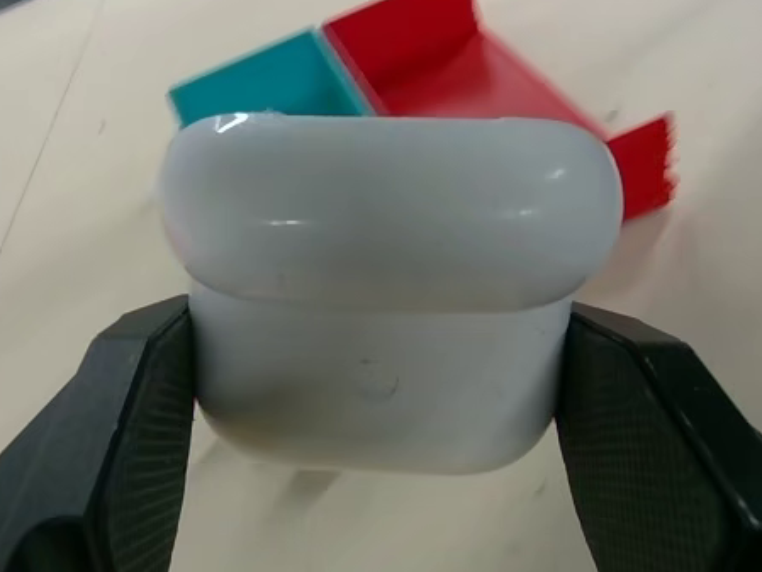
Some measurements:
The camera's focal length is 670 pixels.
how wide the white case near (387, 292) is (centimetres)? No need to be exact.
Something like 5 centimetres.
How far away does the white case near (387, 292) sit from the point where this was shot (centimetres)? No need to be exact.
Looks like 8 centimetres.
